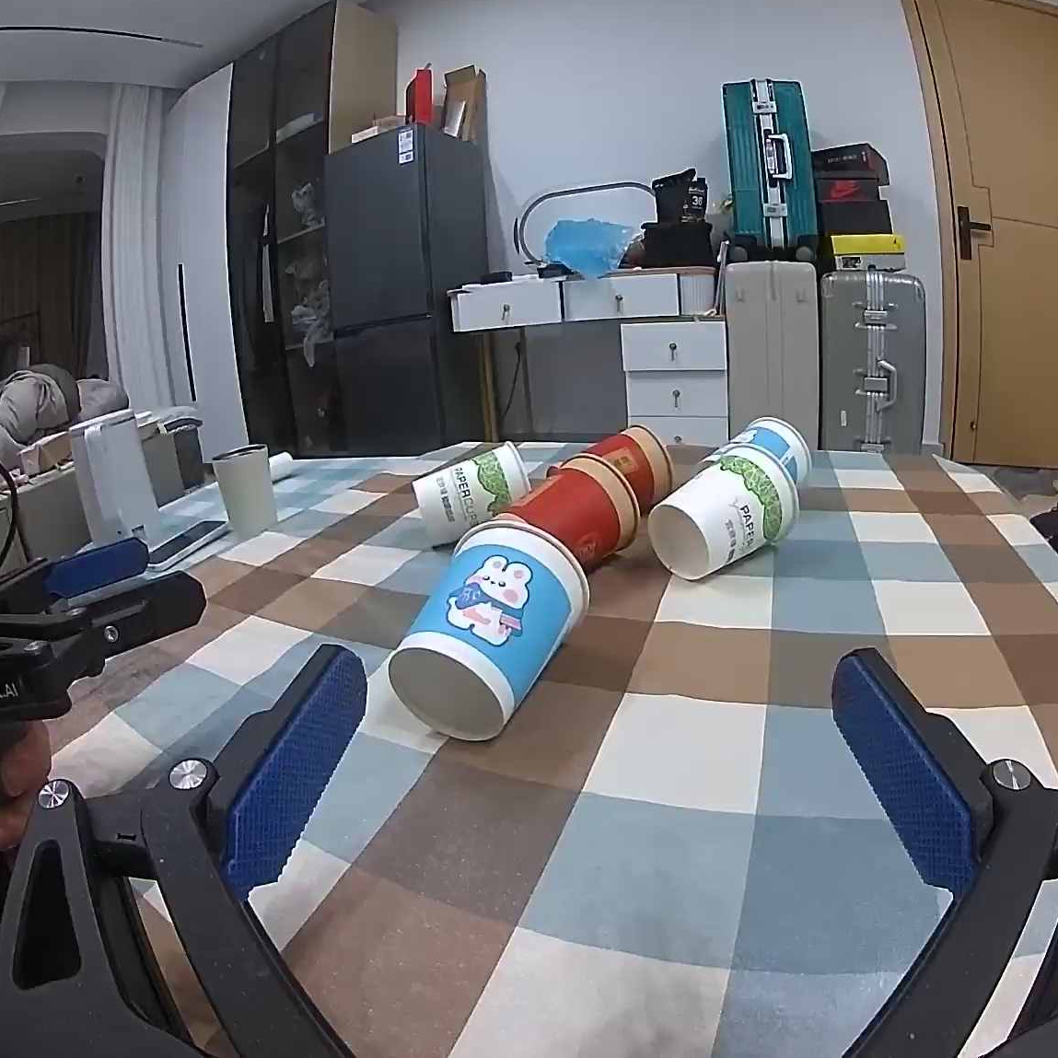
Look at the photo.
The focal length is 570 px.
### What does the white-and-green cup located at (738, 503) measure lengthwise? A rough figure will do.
110 millimeters.

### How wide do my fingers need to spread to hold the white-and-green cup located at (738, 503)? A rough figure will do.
65 millimeters.

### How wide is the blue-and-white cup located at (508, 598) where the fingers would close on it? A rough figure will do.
58 millimeters.

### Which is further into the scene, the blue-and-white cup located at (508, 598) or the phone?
The phone.

